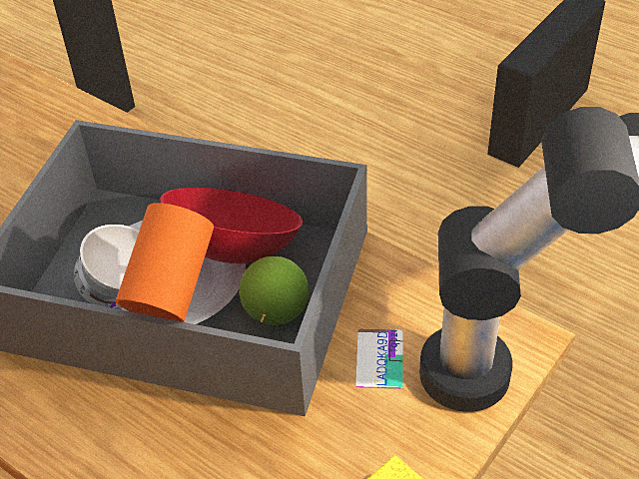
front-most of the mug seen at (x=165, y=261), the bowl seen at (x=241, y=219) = mug
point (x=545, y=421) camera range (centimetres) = 188
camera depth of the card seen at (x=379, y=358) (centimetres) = 113
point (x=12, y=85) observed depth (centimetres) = 153
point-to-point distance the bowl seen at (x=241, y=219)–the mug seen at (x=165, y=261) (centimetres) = 27
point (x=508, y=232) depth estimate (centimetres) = 90
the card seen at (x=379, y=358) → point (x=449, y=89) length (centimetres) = 162
